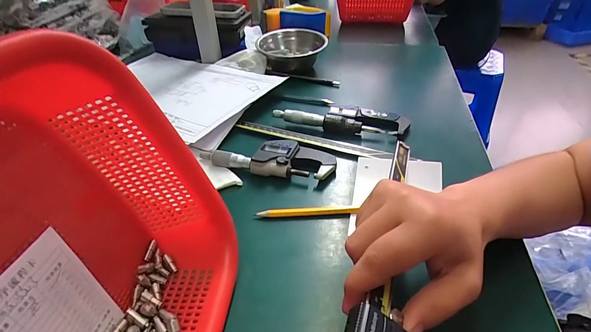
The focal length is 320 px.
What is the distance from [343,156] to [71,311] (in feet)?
0.979

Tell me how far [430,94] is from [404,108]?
0.147 meters

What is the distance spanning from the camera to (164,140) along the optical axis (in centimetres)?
22.2

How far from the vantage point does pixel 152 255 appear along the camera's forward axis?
0.265 meters

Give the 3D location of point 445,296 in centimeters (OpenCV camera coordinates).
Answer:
(8.6, 7.5, 18.4)

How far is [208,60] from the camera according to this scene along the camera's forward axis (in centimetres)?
58.6

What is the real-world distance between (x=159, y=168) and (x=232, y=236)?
8.0 centimetres

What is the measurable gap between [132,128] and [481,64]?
1314 millimetres

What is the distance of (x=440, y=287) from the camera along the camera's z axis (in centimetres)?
18.7

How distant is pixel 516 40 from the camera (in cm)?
204.0

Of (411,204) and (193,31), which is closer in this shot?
(411,204)

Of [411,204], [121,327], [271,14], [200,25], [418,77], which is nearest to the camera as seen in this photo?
[411,204]

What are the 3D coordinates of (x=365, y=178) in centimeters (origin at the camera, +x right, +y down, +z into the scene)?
(7.8, 1.4, 35.7)

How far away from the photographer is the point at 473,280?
189 millimetres

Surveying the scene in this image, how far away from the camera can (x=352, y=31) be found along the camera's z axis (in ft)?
2.431

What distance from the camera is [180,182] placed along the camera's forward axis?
0.804ft

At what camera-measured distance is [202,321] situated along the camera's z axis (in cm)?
23.4

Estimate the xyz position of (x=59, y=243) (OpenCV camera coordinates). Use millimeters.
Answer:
(-144, 48, 195)

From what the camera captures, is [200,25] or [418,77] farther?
[418,77]

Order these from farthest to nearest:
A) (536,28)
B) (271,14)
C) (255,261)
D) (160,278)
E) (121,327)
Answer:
(536,28)
(271,14)
(255,261)
(160,278)
(121,327)

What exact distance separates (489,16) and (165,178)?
1.198m

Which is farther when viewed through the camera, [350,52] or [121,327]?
[350,52]

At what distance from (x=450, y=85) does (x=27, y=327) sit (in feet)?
4.414
